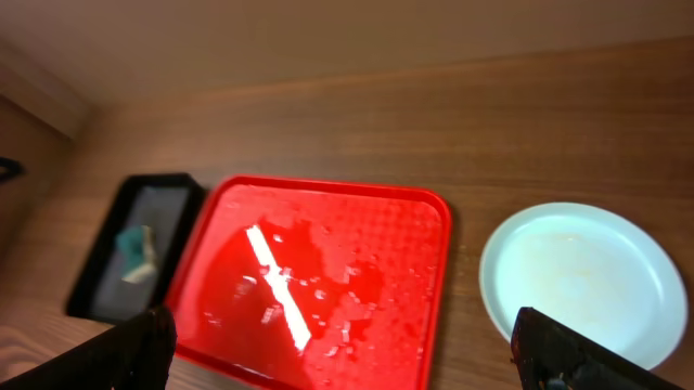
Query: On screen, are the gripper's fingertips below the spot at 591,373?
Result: no
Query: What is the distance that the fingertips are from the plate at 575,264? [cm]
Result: 40cm
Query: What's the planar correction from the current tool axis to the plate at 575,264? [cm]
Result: 26cm right, 16cm down
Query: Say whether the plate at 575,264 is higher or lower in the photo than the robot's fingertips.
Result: higher
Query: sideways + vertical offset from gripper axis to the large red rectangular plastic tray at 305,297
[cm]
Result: 6cm left, 26cm down
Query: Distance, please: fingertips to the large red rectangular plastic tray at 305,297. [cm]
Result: 41cm
